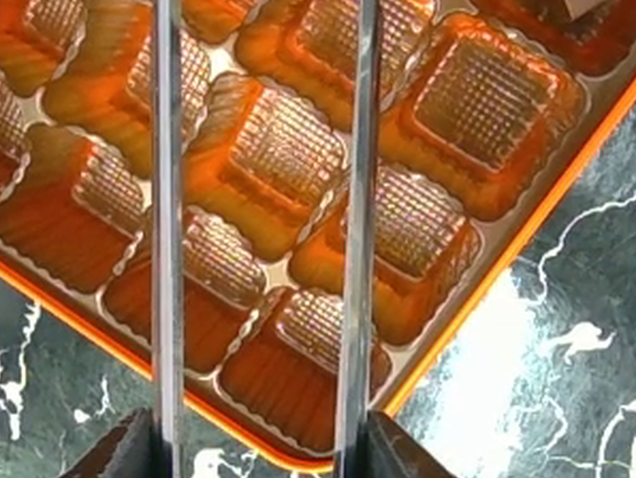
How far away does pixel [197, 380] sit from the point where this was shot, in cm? 24.6
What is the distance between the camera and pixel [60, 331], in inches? 12.5
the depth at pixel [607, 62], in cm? 20.6
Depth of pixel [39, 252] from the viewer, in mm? 256
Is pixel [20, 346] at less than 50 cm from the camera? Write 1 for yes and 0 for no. 1
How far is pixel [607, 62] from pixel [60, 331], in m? 0.215
